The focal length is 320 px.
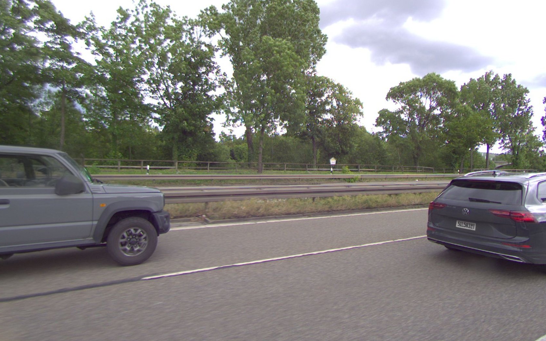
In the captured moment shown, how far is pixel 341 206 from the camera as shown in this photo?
10.9m

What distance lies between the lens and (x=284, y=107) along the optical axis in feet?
91.8

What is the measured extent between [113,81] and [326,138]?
2923 centimetres

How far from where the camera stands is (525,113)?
56323 millimetres

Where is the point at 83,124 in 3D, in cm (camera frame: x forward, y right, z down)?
(3132, -1834, -425)

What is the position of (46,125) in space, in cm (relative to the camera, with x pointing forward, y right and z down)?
(3034, -2122, -404)

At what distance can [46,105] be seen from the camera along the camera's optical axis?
3063 cm

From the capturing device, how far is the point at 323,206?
10506mm

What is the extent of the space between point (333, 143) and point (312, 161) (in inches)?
166

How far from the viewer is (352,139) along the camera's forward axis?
47552 mm

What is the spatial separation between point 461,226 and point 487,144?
70.6 meters

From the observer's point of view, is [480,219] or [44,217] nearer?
[480,219]

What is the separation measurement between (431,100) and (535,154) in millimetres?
49362

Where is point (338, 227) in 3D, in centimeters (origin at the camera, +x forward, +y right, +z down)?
(764, 157, 131)

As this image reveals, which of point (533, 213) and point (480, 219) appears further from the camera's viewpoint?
point (533, 213)

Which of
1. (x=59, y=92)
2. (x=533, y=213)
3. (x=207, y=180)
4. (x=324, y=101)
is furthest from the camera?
(x=324, y=101)

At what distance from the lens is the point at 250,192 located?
9.97 m

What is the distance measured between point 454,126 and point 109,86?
139 ft

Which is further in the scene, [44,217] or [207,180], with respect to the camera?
[207,180]

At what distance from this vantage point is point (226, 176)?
79.5 feet

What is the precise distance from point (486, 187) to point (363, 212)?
6098mm

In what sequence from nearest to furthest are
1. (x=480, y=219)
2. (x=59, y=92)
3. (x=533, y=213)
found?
(x=480, y=219)
(x=533, y=213)
(x=59, y=92)

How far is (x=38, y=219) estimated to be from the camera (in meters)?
4.55
